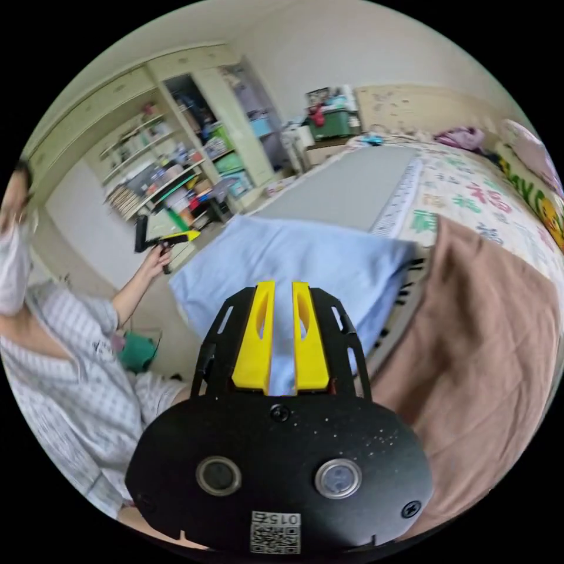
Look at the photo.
From where this photo was taken, how far away is the surface at (403, 289)? Answer in mm. Digits only. -> 326
Work out how far the surface at (288, 291) is from the camera's viewpoint. Answer in mm. Digits only. -> 408
Estimate how far the surface at (298, 168) lies from the surface at (403, 329) in the physical scene. Answer in mm. Digits only. -> 3455
Camera distance of the surface at (153, 217)? Answer in mm. Digits only. -> 2231
the depth at the surface at (177, 219)? Answer in mm. Digits only. -> 2705
Estimate how far from the lens the surface at (298, 168) is. Answer in mm. Digits only. -> 2747
